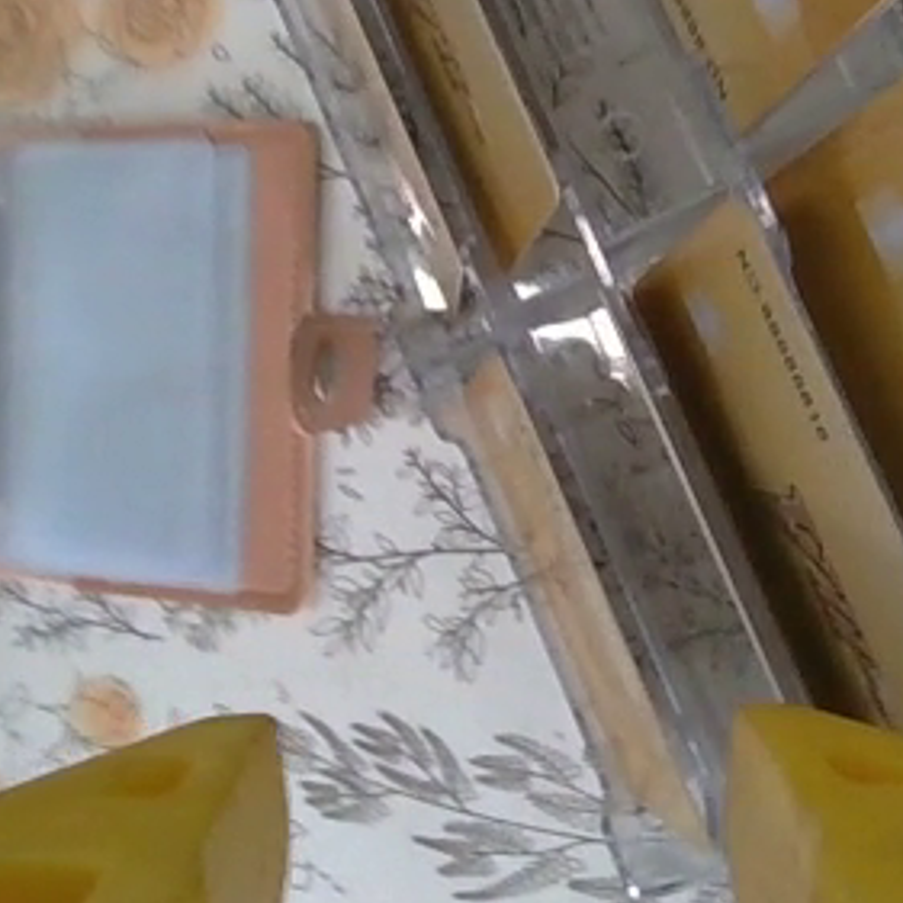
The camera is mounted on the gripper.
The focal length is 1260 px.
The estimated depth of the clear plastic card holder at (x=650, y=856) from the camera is 244 millimeters.
